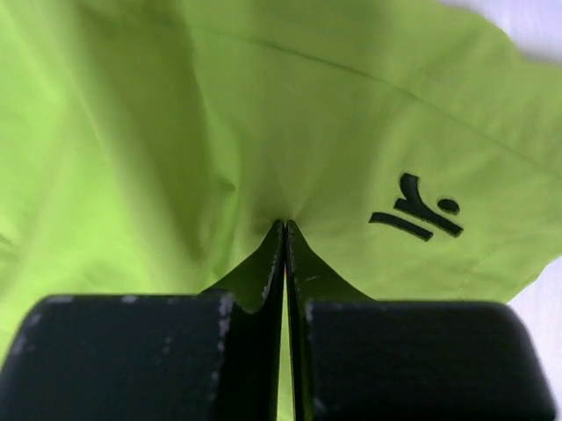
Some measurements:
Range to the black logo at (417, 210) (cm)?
About 16.9 centimetres.
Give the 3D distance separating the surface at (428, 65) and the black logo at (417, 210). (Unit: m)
roughly 0.066 metres
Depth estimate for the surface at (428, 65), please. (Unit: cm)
About 14.2 centimetres from the camera.
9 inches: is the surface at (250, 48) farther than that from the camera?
no
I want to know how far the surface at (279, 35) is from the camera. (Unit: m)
It's roughly 0.140 metres from the lens.
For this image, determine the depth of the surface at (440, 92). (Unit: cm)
Maybe 14.7 centimetres.
